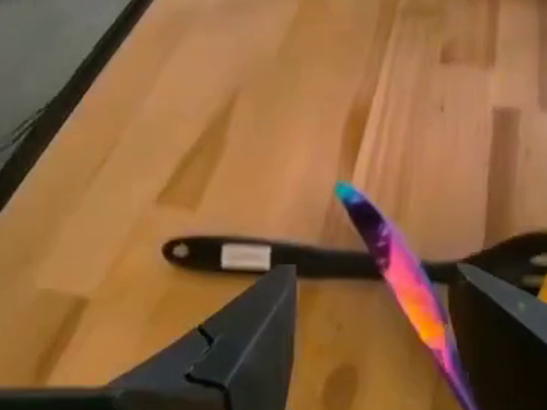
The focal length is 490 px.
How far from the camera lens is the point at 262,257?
0.930ft

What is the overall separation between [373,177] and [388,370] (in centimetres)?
12.7

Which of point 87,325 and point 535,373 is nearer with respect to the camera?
point 535,373

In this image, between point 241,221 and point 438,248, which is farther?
point 241,221

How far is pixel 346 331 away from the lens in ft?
0.88

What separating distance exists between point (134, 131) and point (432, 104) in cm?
22.4

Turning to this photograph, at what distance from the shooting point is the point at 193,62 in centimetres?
41.7

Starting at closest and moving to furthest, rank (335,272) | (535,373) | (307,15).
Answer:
1. (535,373)
2. (335,272)
3. (307,15)

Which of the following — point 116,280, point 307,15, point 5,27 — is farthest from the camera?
point 5,27

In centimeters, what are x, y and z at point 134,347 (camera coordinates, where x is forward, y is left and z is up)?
(28.3, 7.6, -7.9)

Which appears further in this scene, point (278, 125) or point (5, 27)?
point (5, 27)

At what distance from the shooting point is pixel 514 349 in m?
0.07

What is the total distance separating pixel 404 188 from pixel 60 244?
22.5 cm

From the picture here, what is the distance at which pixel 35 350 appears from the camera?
0.956 feet

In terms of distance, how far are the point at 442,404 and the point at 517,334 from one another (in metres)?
0.19

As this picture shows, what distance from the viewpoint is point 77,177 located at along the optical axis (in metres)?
0.36

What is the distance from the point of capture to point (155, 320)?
0.29 m

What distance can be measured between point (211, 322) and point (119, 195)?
0.937ft

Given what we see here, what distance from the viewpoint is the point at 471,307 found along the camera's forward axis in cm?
8.9

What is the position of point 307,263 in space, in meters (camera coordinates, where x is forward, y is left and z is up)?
(0.280, -0.020, -0.033)

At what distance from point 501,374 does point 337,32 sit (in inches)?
15.02

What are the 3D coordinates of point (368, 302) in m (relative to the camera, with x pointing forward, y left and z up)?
(0.275, -0.055, -0.056)

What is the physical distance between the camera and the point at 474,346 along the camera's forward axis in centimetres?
8.8
